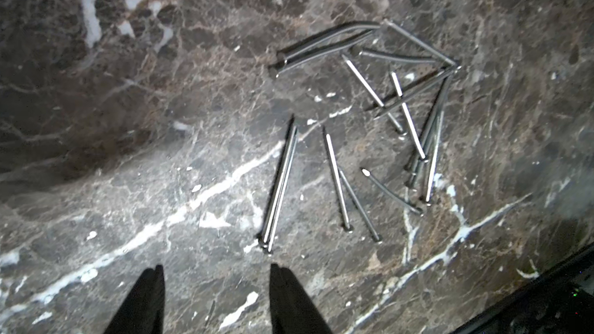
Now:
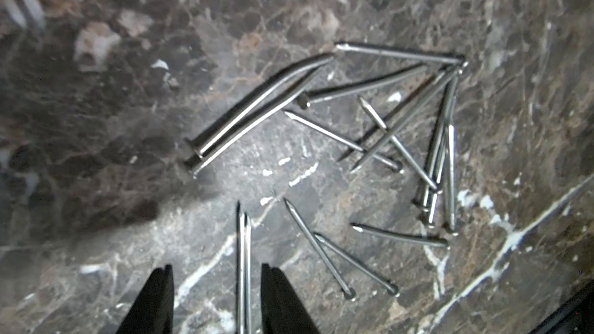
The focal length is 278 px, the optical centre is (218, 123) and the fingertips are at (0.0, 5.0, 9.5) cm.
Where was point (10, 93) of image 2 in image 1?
out of view
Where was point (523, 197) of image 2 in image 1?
[475, 197]
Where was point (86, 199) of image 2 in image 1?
[197, 66]
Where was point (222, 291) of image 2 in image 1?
[261, 188]
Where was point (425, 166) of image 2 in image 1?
[419, 140]
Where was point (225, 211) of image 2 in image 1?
[283, 118]
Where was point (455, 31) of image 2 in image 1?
[455, 43]
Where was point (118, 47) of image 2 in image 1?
out of view
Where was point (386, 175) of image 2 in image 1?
[391, 137]
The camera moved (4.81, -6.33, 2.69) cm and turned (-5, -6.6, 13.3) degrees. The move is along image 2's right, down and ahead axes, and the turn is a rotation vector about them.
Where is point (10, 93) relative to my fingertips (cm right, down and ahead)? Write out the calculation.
Match in image 1: out of view, so can't triangulate
Depth by eye ≈ 9.1 cm
Right of the camera = (x - centre x) × depth / focal length = (10 - 218) × 9.1 / 278 = -6.8 cm
Down from the camera = (y - centre y) × depth / focal length = (93 - 123) × 9.1 / 278 = -1.0 cm
Offset = (right, down, depth) - fingertips = (-6.8, -1.0, 9.1) - (0.0, 5.0, 9.5) = (-6.8, -6.0, -0.4) cm
Is that point where the fingertips would close? no
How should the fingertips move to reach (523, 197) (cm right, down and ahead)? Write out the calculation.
Match in image 1: (475, 197)
Lens distortion: small
Without the rotation = (475, 197) rotated by (5, 6.6, -13.3) degrees = (547, 108)
Shift in y = 108 - 197 = -89 px
Pixels from centre = 108 - 123 = -15 px
Depth = (focal length × move down - pixels from centre × move ahead) / shift = (278 × (-6.33) - (-15) × 2.69) / (-89) = (-1759.74 - (-40.35)) / (-89) = -1719.39 / (-89) = 19.3 cm
Right of the camera ≈ 21.2 cm
Down from the camera ≈ 4.8 cm
Offset = (right, down, depth) - fingertips = (21.2, 4.8, 19.3) - (0.0, 5.0, 9.5) = (21.2, -0.2, 9.8) cm
Is that point where the fingertips would close? no
